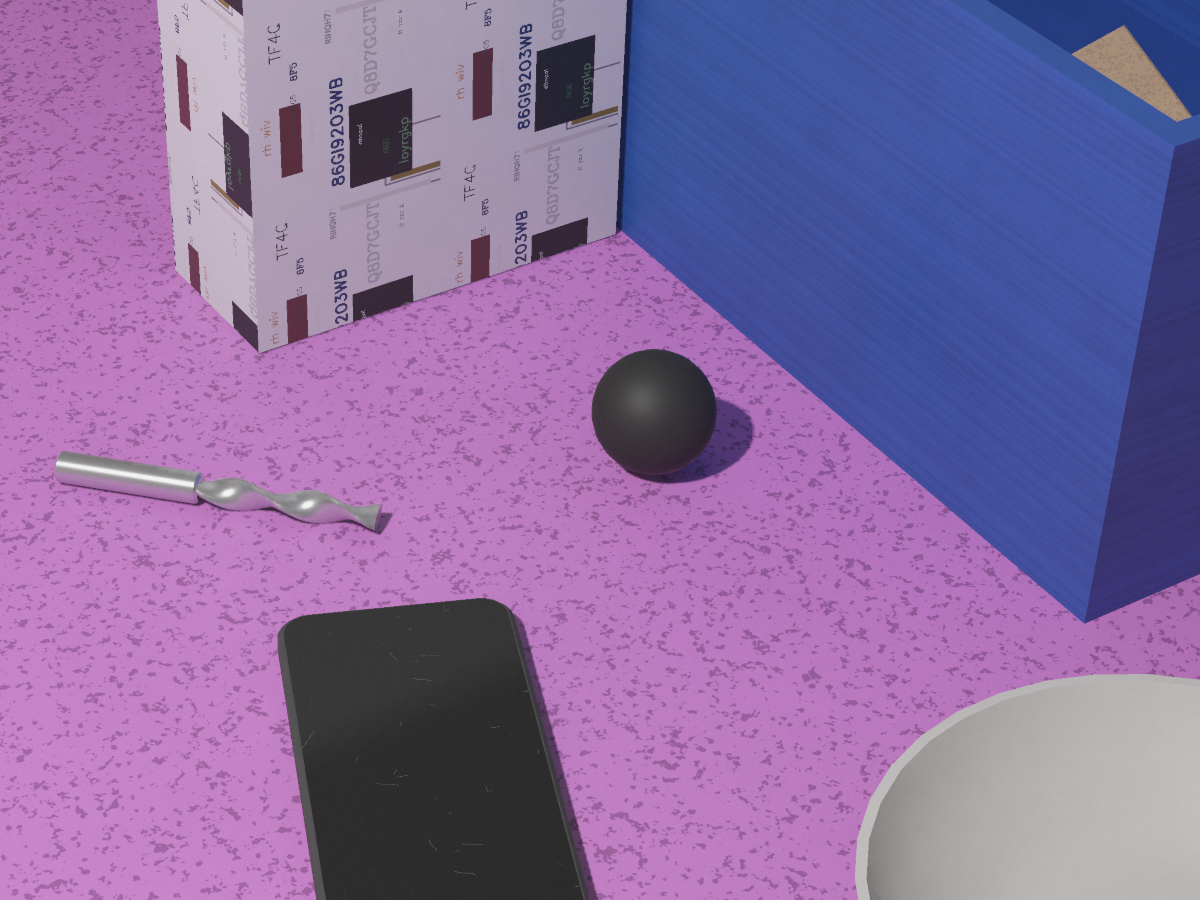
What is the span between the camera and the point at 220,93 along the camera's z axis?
88.8cm

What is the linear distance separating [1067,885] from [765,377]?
0.254 m

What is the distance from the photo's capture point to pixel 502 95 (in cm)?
93.5

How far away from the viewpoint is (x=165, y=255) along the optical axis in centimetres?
98.1

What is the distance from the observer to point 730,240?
3.091 feet

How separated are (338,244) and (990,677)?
27.6 cm

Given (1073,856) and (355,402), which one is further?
(355,402)

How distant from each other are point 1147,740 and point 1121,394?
101mm

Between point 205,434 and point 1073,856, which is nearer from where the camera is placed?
point 1073,856

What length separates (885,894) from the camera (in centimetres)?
69.8

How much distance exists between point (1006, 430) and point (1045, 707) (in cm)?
11.4

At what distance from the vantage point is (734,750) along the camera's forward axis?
78.0cm

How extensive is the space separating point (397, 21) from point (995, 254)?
0.219m

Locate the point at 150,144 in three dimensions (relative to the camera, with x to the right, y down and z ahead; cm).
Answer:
(-17.5, -11.9, 104.4)

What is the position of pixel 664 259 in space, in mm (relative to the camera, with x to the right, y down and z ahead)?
(24, -70, 985)

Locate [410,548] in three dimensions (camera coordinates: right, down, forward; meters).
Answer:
(-0.060, 0.031, 0.850)

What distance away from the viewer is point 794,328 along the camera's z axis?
0.924m

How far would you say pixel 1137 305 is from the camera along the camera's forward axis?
2.508 feet

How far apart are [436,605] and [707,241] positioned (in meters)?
0.206

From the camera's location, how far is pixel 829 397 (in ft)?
3.011
